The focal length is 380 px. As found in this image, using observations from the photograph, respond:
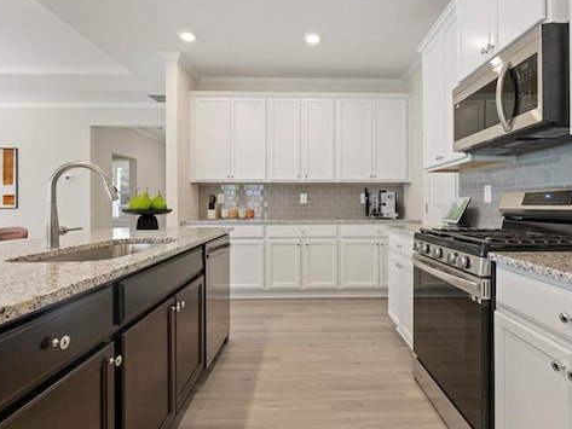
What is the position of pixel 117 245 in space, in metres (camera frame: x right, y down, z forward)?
(-0.93, 0.17, 2.19)

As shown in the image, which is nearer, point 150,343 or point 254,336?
point 150,343

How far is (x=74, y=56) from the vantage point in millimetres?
4958

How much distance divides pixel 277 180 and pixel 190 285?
8.75 ft

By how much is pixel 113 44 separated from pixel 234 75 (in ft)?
4.56

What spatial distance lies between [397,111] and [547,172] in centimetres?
272

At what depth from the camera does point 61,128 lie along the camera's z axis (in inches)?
266

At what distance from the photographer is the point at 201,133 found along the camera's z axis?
4.60 meters

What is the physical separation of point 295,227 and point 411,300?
1.97 metres

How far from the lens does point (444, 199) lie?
3436 millimetres

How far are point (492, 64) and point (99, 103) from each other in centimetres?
650

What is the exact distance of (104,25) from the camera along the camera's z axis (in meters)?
3.56

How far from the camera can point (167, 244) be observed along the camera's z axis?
1972 mm

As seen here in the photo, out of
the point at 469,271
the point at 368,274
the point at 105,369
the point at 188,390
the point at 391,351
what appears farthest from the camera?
the point at 368,274

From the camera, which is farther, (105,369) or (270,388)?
(270,388)

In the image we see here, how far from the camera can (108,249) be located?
2.15 meters

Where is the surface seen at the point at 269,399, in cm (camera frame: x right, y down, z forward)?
(-9, 105, 219)

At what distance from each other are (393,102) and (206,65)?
2299 millimetres

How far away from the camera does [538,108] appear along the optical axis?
60.7 inches

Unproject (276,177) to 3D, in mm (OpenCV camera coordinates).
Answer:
(-110, -461, 4609)

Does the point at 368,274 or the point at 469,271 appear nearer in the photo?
the point at 469,271

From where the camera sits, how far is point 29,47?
4671mm

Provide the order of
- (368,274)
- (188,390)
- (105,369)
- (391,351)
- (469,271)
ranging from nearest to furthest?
(105,369) < (469,271) < (188,390) < (391,351) < (368,274)
